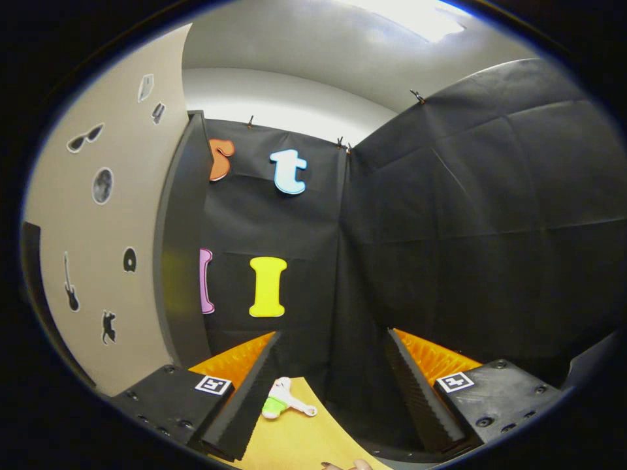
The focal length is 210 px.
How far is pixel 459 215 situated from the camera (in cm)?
46.8

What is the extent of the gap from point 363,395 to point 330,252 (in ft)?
2.646

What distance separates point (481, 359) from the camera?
31.2cm

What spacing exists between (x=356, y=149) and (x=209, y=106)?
0.888 m

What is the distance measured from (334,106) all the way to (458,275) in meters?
1.507

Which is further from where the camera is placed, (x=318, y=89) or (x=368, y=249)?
(x=318, y=89)

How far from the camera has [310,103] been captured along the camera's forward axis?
1193mm

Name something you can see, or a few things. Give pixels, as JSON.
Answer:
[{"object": "desk", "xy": [304, 437]}]

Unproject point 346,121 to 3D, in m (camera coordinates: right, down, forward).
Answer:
(0.217, -0.929, 1.295)

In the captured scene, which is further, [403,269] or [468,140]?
[403,269]

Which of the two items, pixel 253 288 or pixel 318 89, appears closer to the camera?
pixel 253 288

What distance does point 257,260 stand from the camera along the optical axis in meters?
0.856

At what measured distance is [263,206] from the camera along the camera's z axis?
2.914 feet

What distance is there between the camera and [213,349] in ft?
2.378

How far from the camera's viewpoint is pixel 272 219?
899 millimetres

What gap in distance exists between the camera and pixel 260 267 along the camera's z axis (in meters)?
0.857

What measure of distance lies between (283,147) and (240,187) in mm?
327

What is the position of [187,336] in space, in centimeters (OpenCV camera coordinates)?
(-31.2, 27.1, 38.4)
